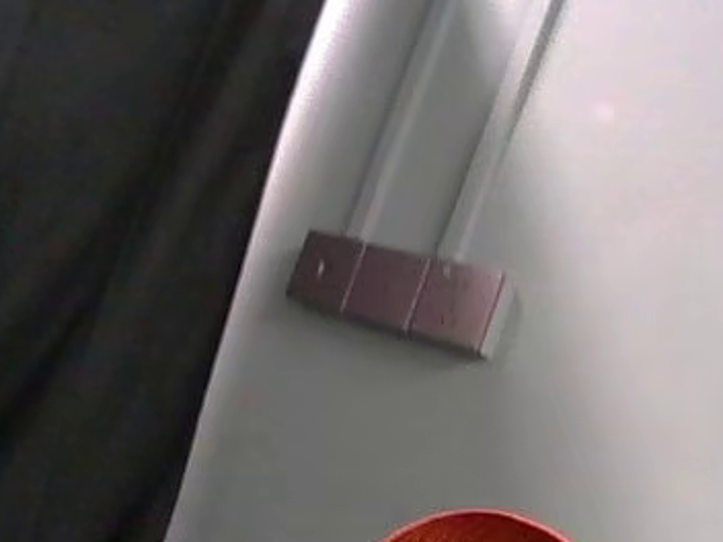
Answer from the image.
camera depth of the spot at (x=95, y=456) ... 92.1 cm
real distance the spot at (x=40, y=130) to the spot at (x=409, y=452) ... 50.4 cm
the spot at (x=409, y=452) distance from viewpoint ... 86.3 cm
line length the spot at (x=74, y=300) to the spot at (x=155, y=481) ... 21.9 cm
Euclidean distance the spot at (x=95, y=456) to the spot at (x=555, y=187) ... 59.6 cm
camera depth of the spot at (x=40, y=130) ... 84.7 cm
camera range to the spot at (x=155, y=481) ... 91.0 cm
